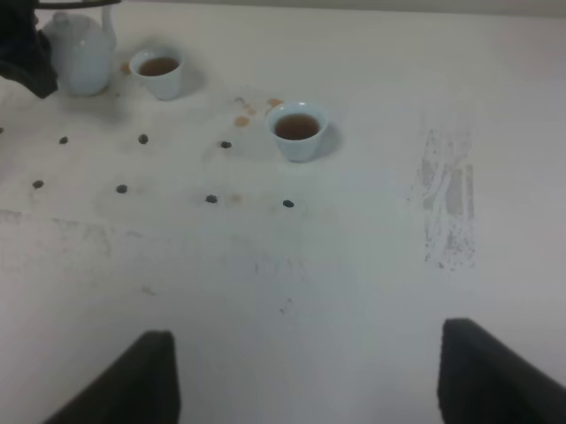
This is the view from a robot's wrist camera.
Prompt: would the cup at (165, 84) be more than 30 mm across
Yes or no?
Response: yes

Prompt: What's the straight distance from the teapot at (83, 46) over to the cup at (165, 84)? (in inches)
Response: 3.6 in

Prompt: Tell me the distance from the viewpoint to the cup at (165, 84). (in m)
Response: 0.586 m

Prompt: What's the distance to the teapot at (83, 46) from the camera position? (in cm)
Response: 56.8 cm

